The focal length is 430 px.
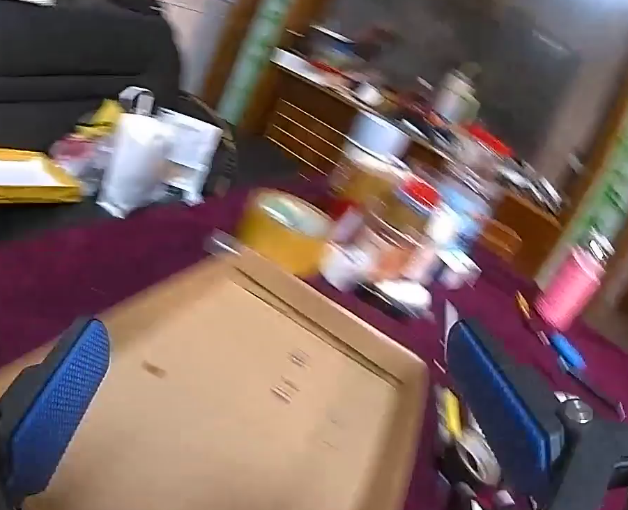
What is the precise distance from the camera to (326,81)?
4.882ft

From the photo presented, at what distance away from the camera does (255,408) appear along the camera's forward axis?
0.294 meters

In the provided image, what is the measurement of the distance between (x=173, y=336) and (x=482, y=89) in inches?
63.01

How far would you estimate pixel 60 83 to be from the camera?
3.216 ft

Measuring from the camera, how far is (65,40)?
95.3 cm

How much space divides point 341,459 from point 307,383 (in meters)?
0.076

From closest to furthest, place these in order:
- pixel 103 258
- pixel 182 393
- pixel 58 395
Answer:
pixel 58 395 → pixel 182 393 → pixel 103 258

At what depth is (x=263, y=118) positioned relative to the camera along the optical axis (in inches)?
63.85

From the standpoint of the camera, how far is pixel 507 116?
1.510m

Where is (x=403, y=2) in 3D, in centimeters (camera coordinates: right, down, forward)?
(39.8, -104.2, 154.6)

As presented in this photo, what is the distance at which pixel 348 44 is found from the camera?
4.856 feet

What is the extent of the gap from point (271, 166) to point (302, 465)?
133.6 centimetres

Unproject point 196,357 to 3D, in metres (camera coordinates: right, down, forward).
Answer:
(-0.088, 0.079, 0.311)

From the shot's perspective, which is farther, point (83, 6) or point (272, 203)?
point (83, 6)

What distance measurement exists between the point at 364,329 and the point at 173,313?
0.559ft

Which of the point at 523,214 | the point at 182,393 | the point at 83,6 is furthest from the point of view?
the point at 523,214

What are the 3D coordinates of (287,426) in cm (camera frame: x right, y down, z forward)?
(-1.7, 12.4, 29.2)

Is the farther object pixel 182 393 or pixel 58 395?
pixel 182 393

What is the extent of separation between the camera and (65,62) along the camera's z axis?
97.5cm

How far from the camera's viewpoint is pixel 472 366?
0.099 meters

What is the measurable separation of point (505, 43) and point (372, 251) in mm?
1418

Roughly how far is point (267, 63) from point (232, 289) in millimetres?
1399

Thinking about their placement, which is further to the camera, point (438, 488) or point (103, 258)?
point (103, 258)
